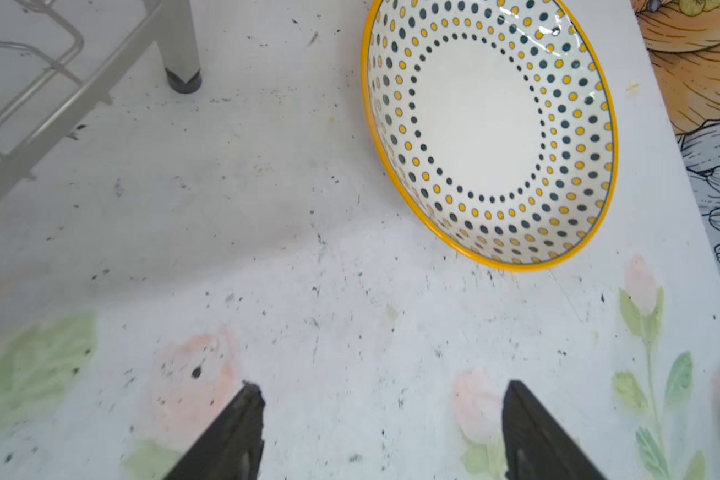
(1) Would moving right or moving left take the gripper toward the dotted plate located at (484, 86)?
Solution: Right.
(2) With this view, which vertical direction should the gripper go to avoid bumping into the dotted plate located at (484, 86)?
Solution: Down.
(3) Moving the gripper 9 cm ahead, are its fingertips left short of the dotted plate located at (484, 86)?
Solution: Yes.
